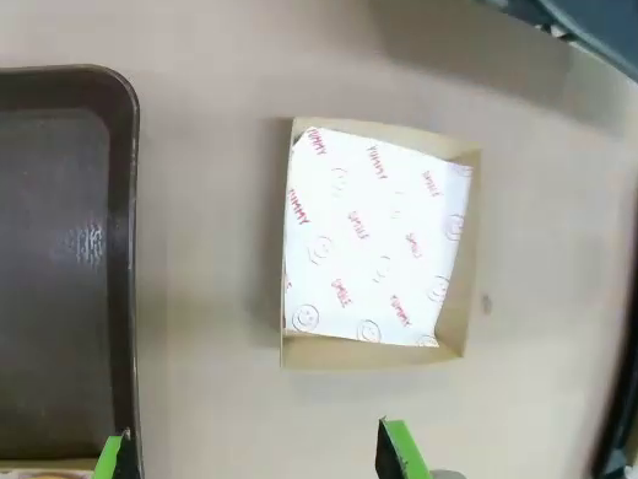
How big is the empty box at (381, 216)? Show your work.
Actual span ≈ 15.0 cm
Edges: (373, 368), (386, 125)
Span in the image = √((386 − 373)² + (368 − 125)²) = 243 px
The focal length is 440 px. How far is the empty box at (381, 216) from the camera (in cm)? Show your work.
Depth = focal length × actual span / span in the image = 440 × 15.0 / 243 = 27.2 cm
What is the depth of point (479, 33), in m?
0.27
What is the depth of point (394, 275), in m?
0.29
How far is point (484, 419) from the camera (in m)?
0.34
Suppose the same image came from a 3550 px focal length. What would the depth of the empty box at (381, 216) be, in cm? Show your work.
Depth = focal length × actual span / span in the image = 3550 × 15.0 / 243 = 219.1 cm
